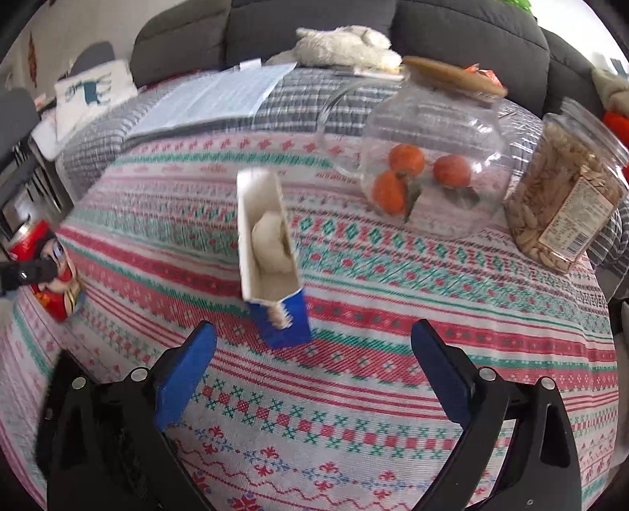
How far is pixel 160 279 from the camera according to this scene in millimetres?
168

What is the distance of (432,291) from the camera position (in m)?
0.151

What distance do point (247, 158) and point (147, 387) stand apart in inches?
10.08

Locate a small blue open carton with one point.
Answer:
[266,234]

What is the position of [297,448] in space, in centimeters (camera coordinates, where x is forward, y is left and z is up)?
(9.5, 0.9, -9.5)

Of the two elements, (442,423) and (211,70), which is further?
(211,70)

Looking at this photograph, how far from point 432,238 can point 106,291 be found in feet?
0.927

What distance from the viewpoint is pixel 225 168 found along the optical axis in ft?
0.841

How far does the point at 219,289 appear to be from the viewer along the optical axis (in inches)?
6.30

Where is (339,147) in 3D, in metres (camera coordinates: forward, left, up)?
(0.263, -0.028, 0.123)

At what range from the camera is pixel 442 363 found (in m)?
0.076

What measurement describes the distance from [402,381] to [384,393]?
0.012 meters

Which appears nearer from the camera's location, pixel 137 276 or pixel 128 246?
pixel 137 276

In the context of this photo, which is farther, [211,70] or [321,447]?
[211,70]

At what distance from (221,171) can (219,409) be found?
23.7 centimetres

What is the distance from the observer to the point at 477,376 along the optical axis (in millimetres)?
62

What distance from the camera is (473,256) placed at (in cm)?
16.8

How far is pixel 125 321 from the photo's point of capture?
0.471 ft
